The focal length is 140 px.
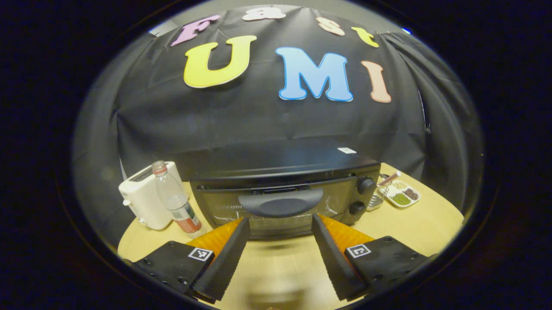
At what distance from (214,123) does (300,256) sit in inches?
23.37

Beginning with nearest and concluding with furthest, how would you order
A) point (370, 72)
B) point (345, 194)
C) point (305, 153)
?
1. point (345, 194)
2. point (305, 153)
3. point (370, 72)

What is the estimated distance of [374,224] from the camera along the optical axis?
25.9 cm

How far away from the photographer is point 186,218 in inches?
8.78

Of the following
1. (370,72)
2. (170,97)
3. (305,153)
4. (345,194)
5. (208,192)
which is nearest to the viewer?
(208,192)

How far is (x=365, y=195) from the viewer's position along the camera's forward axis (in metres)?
0.22

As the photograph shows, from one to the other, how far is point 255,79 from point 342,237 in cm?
62.4

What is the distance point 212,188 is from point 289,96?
50.9cm

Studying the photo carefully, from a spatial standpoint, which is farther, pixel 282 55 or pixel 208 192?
pixel 282 55

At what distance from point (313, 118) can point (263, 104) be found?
225mm

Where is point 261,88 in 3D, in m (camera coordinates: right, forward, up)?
(-0.061, 0.504, 0.333)

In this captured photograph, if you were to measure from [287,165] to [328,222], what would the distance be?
4.96 inches

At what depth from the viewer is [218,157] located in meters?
0.29

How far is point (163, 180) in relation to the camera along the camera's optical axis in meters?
0.20

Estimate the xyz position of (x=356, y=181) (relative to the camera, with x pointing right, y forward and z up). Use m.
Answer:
(0.140, 0.209, -0.046)

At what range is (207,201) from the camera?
0.20 m

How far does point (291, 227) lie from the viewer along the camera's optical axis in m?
0.24

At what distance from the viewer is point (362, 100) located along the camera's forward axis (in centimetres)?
55.6

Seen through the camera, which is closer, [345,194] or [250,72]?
[345,194]

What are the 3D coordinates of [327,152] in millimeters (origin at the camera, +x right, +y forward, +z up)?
(112, 282, 14)

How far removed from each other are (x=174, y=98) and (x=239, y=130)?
378mm

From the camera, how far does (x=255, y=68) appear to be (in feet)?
1.55
